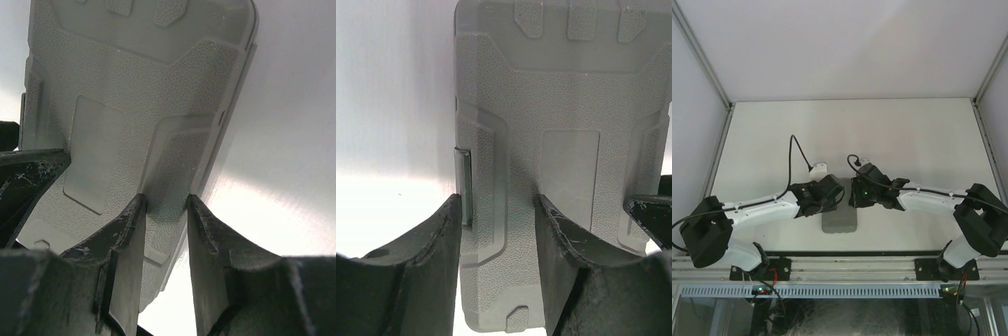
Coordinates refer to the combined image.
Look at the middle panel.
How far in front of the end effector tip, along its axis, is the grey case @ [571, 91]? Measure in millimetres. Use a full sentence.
Only counting the approach direction, the grey case @ [571, 91] is forward of the fingertip plane by 34 mm.

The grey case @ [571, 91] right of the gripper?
Yes

